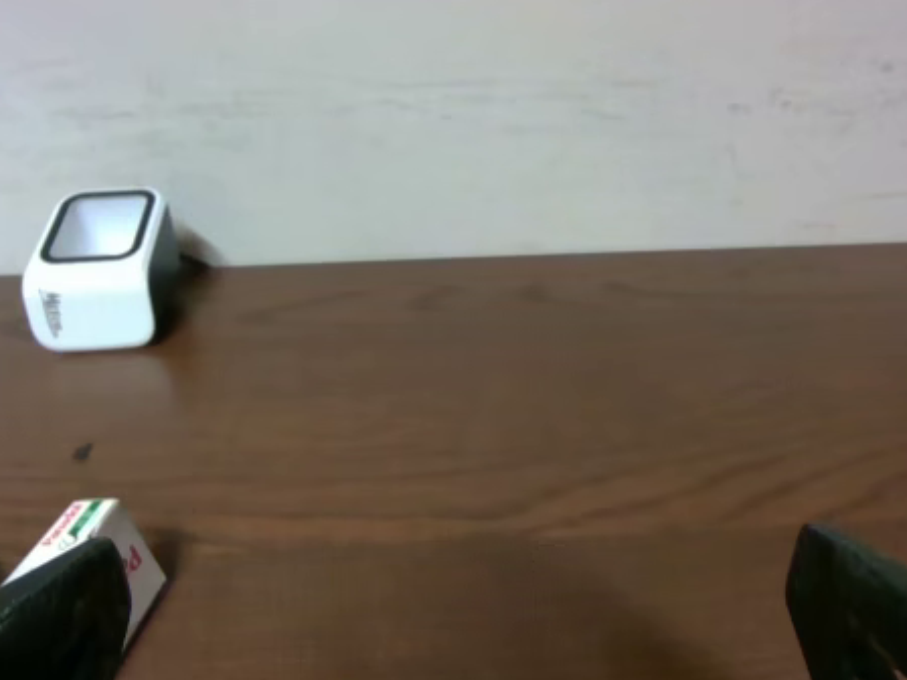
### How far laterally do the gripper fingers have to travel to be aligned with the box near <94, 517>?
left 14.3 centimeters

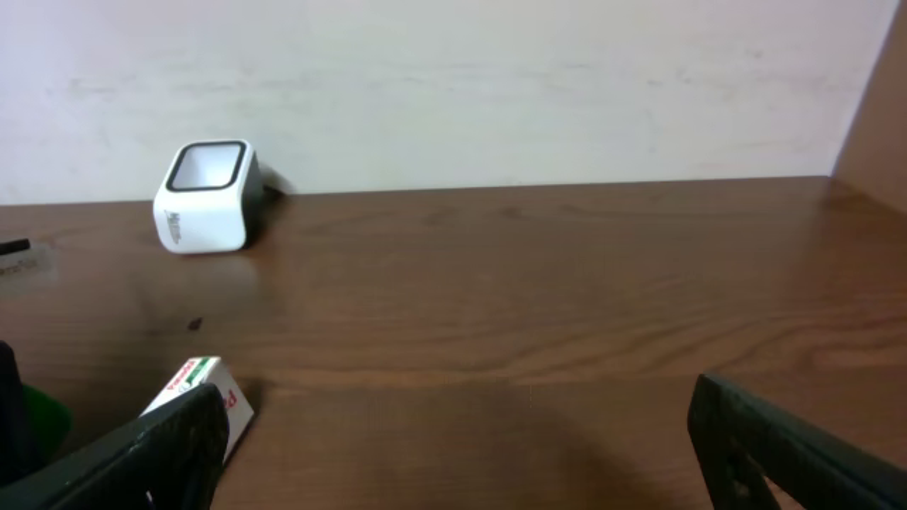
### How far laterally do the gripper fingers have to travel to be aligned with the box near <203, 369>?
left 14.3 centimeters

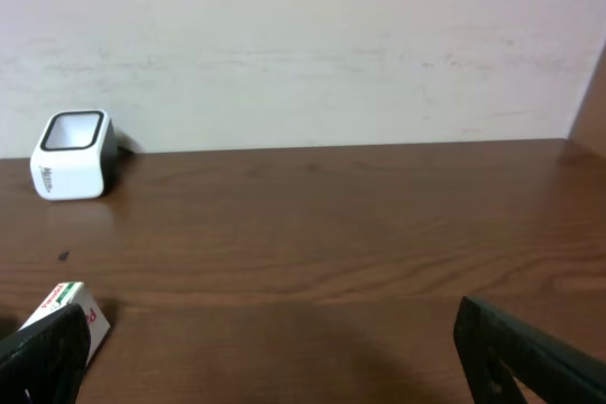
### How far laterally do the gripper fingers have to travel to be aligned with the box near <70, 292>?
left 14.3 centimeters

